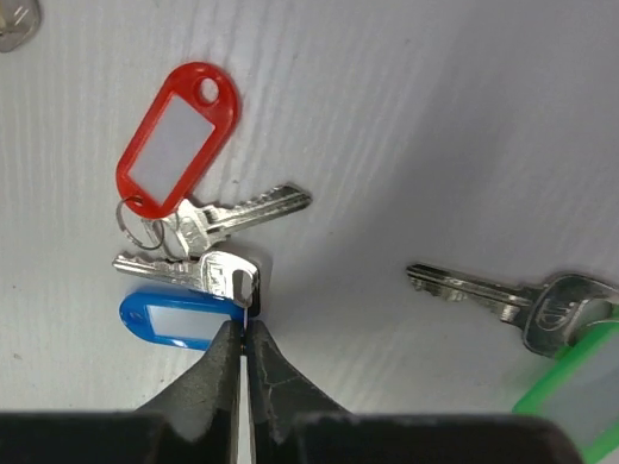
How long is the red-tagged key @ (x=193, y=114) in reality? (in metres) Format: JSON
=> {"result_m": 0.048}
How wide is the red-tagged key @ (x=193, y=114), so I know how far to open the claw? (in metres) Format: JSON
=> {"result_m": 0.022}
Range to the green tag @ (x=585, y=393)? (in metres) Format: JSON
=> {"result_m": 0.118}
What distance is the red-tagged key @ (x=193, y=114) from the camera at? (in metres) Format: JSON
=> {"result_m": 0.124}
